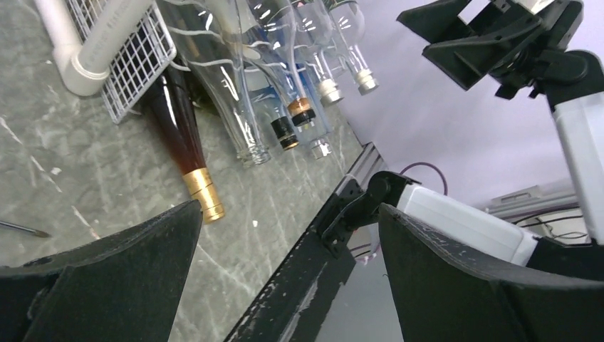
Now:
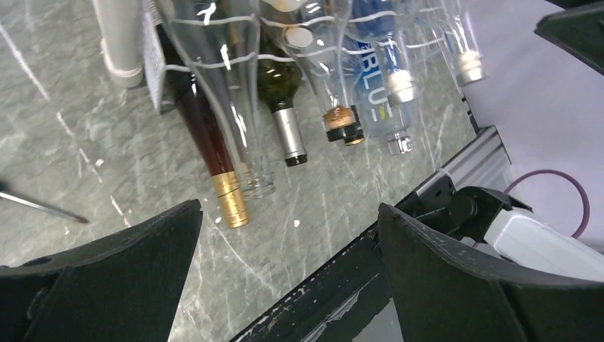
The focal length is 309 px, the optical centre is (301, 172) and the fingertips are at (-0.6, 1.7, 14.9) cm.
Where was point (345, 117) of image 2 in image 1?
[306, 104]
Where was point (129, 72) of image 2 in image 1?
[98, 75]
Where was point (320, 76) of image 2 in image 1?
[280, 78]
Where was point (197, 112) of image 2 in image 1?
[168, 115]
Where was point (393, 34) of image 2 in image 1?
[314, 57]
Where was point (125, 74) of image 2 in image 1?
[93, 76]
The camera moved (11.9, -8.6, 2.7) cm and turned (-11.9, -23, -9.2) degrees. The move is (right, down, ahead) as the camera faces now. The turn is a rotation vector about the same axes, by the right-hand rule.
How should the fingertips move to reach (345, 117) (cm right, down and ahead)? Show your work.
In image 1: (306, 104)
Lens distortion: small
Corrected for the turn = (306, 104) rotated by (11.9, 23, 9.2) degrees = (463, 34)
Shift in x = 463 - 345 = 118 px
Pixels from centre = 463 - 301 = 162 px
Depth = (focal length * move right - pixels from centre * move ahead) / shift = (309 * 11.9 - 162 * 2.7) / 118 = (3677.1 - 437.4) / 118 = 3239.7 / 118 = 27.5 cm
Right of the camera = (x - centre x) * depth / focal length = (345 - 301) * 27.5 / 309 = 3.9 cm
Down from the camera = (y - centre y) * depth / focal length = (117 - 172) * 27.5 / 309 = -4.9 cm
Offset = (right, down, depth) - fingertips = (3.9, -4.9, 27.5) - (-0.6, 1.7, 14.9) = (4.5, -6.6, 12.6) cm
Between the fingers? no
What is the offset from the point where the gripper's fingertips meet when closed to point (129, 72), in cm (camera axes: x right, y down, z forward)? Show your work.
In image 1: (98, 75)
Lens distortion: small
Corrected for the turn = (98, 75) rotated by (11.9, 23, 9.2) degrees = (255, -1)
Shift in x = 255 - 129 = 126 px
Pixels from centre = 255 - 301 = -46 px
Depth = (focal length * move right - pixels from centre * move ahead) / shift = (309 * 11.9 - (-46) * 2.7) / 126 = (3677.1 - (-124.2)) / 126 = 3801.3 / 126 = 30.2 cm
Right of the camera ≈ -17.0 cm
Down from the camera ≈ -10.0 cm
Offset = (right, down, depth) - fingertips = (-17.0, -10.0, 30.2) - (-0.6, 1.7, 14.9) = (-16.4, -11.7, 15.3) cm
Between the fingers? no
